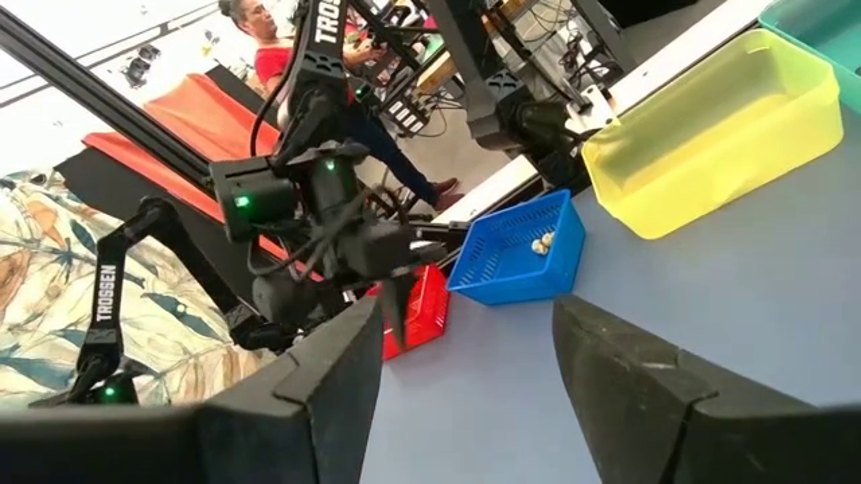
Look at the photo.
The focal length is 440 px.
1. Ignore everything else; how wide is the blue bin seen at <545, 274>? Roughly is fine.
Roughly 0.17 metres
